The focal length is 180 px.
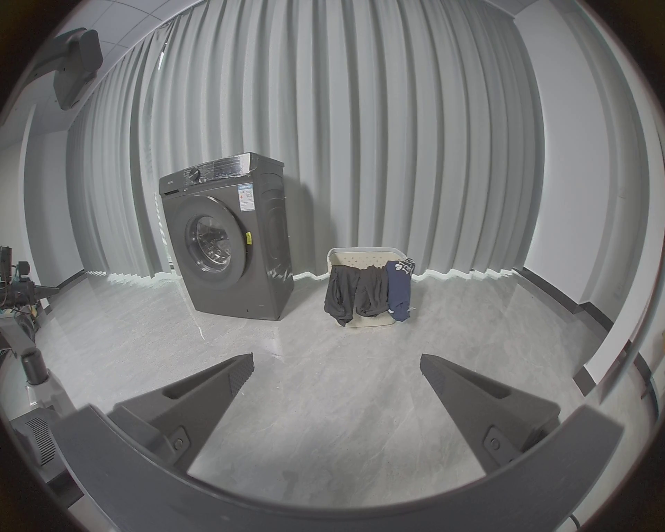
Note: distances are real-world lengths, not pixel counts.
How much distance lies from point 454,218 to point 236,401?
166.5 cm

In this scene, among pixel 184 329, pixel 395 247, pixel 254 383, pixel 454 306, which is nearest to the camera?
pixel 254 383

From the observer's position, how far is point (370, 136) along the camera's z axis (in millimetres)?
999

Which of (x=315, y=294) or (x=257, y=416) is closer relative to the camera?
(x=257, y=416)

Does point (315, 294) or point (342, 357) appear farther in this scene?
point (315, 294)

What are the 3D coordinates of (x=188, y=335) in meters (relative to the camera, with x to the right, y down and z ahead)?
(-0.812, 0.395, 0.807)

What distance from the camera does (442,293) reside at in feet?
3.81

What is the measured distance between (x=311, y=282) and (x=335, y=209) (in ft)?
1.86

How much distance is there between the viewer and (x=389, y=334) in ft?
2.79

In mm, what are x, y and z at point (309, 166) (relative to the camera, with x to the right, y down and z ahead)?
(-151, -646, 1084)

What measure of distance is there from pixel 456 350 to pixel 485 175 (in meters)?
1.24

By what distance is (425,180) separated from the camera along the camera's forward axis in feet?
3.60

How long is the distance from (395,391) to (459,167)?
1418 millimetres

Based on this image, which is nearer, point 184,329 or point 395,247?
point 184,329

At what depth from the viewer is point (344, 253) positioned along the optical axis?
995mm

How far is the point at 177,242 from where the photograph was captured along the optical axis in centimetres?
75.9

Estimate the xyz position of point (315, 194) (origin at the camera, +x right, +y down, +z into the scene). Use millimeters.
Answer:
(-118, -472, 1139)

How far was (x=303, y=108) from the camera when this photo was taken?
0.94m

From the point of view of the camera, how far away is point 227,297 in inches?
35.58

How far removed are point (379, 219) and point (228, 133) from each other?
4.064ft

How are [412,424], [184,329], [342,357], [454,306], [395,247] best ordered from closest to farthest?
[412,424], [342,357], [184,329], [454,306], [395,247]

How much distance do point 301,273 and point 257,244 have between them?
68.4 centimetres

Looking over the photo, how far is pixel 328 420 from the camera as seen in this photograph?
48.8 cm
